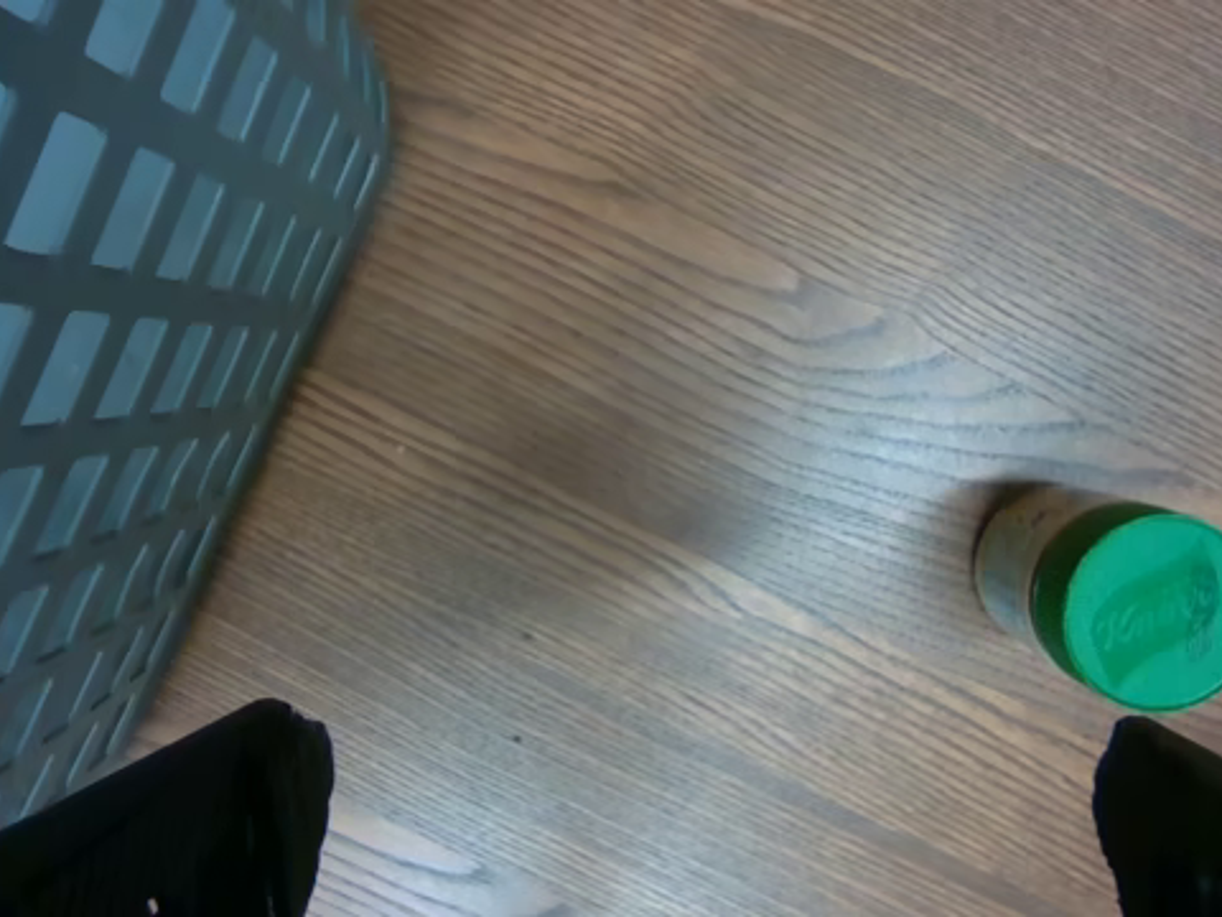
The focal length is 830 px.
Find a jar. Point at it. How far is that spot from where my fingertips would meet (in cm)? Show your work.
Where the fingertips would meet: at (696, 754), depth ≈ 9.5 cm
Jar: at (1116, 582), depth ≈ 26.2 cm
Forward = object depth - fingertip depth = 26.2 - 9.5 = 16.7 cm
Right of the fingertips ≈ 13.2 cm
Down from the fingertips ≈ 0.5 cm
Total distance = √(forward² + right² + down²) = √(16.7² + 13.2² + 0.5²) = 21.3 cm
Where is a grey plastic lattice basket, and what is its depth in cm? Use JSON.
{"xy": [136, 141], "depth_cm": 16.6}
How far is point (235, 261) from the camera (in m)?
0.23
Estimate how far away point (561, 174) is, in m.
0.33
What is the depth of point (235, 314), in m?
0.24
